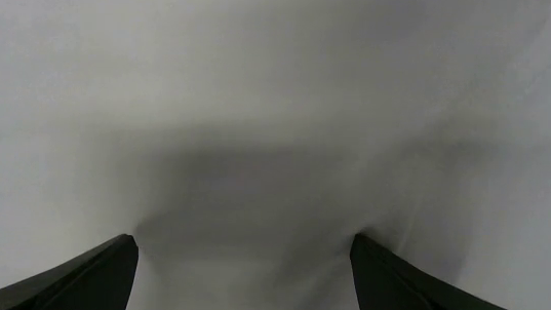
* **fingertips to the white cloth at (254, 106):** 5.2cm
